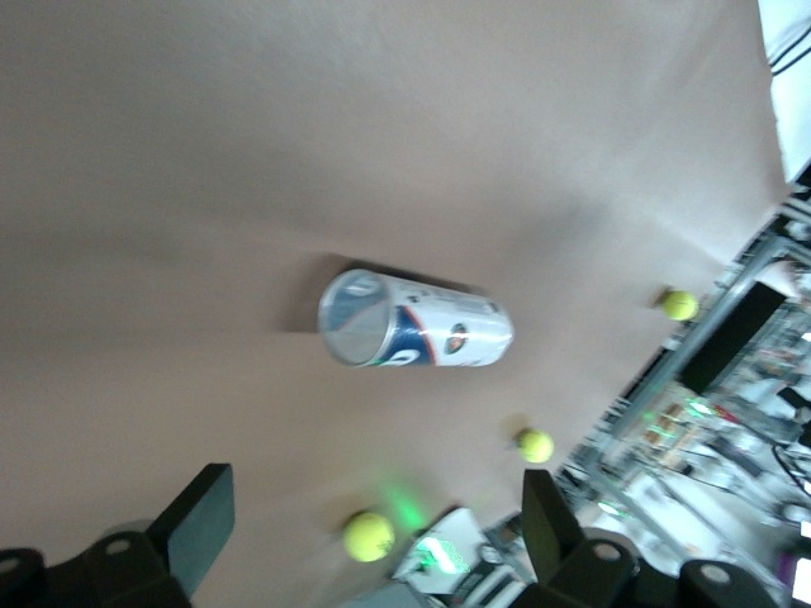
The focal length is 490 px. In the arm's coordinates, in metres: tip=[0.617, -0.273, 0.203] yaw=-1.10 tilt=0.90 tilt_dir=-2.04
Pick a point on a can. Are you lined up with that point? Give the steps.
Can: pixel (378, 319)
Going straight down, the gripper lands at: (179, 226)
Error right in the image ≈ 0.099 m
Error up in the image ≈ -0.104 m
Image right, in the arm's axes = (cos(yaw), sin(yaw)) = (cos(-1.10), sin(-1.10)) = (0.454, -0.891)
Image up, in the arm's axes = (-sin(yaw), cos(yaw)) = (0.891, 0.454)
Move = error right × image right + error up × image up = 0.099 × (0.454, -0.891) + (-0.104) × (0.891, 0.454) = (-0.048, -0.135) m
Target = tip + move = (0.617, -0.273) + (-0.048, -0.135) = (0.569, -0.408) m
Distance to move = √((-0.048)² + (-0.135)²) = 0.143 m
Lined up (within 0.02 m)? 0.143 ≥ 0.02, so no
